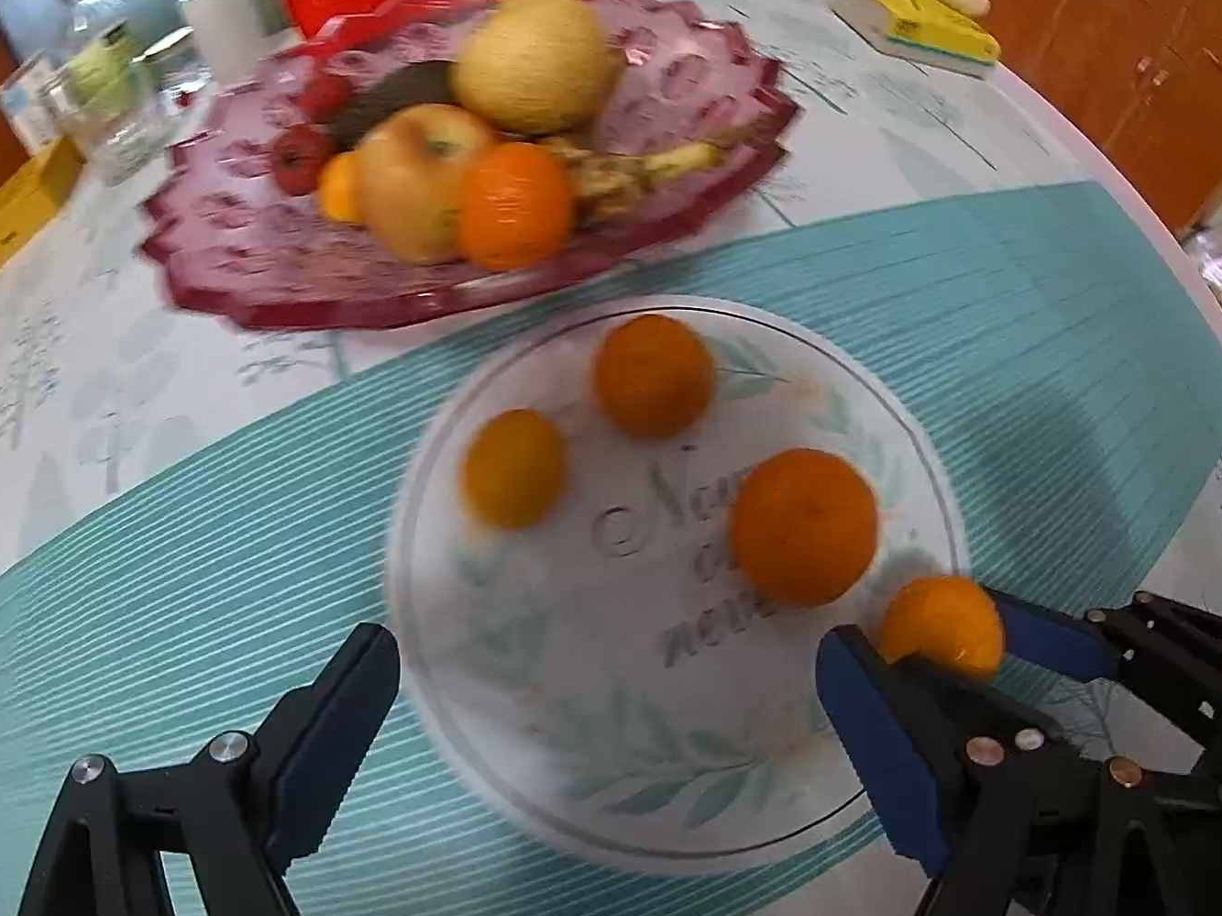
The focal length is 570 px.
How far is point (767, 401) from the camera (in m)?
0.199
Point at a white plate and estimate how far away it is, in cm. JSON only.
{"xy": [606, 682], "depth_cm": 16.2}
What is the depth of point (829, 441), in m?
0.193
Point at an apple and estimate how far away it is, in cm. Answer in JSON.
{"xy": [412, 160], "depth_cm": 17.1}
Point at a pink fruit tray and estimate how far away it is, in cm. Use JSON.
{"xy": [245, 252], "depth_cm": 17.9}
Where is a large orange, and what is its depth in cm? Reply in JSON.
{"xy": [805, 516], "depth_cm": 14.8}
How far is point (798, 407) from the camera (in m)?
0.198
